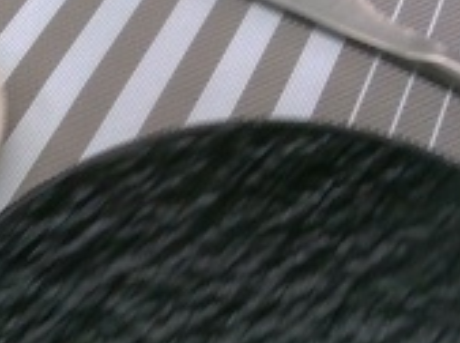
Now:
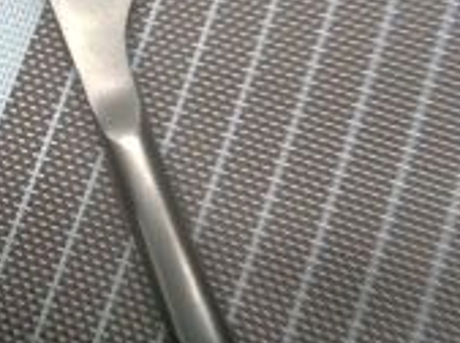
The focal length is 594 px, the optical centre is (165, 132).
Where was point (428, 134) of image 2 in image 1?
out of view
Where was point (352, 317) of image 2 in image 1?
out of view
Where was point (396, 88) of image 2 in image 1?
out of view
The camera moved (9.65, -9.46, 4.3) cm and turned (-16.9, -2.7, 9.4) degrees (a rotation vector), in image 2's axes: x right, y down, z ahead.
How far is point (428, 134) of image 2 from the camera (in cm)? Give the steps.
Same point in image 1: out of view, so can't triangulate
Depth ≈ 13.0 cm
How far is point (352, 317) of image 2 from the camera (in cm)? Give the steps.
Same point in image 1: out of view, so can't triangulate
Depth ≈ 12.5 cm
